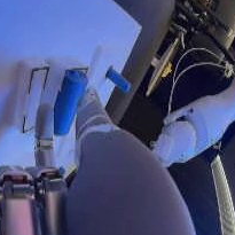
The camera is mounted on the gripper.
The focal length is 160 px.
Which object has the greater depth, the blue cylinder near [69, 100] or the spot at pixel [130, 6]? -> spot at pixel [130, 6]
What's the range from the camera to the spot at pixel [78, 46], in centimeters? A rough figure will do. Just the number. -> 16
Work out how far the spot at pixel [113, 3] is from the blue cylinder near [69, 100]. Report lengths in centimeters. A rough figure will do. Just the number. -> 12
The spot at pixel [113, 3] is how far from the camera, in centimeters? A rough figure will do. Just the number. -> 18
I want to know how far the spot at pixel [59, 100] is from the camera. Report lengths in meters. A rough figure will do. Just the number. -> 0.14
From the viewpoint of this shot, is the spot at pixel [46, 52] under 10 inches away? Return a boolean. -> true
